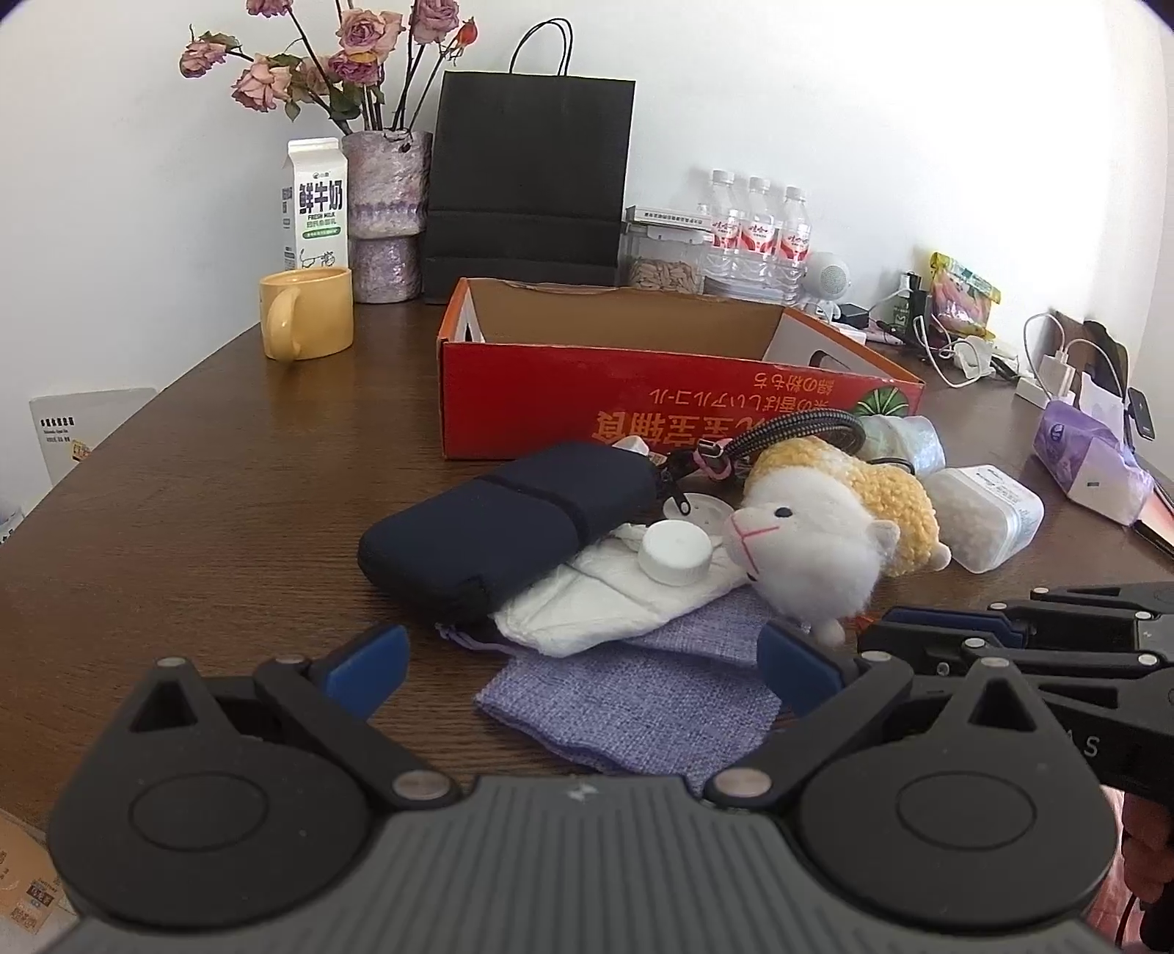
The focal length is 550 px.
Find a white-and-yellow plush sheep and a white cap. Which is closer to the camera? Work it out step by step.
White-and-yellow plush sheep: at (830, 536), depth ≈ 17.3 cm
White cap: at (676, 547), depth ≈ 20.7 cm
Depths: 17.3 < 20.7
Closer: white-and-yellow plush sheep
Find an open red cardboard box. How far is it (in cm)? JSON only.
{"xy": [661, 412], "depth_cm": 30.9}
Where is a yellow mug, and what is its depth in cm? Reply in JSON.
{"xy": [304, 322], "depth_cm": 43.3}
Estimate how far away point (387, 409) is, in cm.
36.9
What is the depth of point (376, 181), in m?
0.571
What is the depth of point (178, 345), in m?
0.732
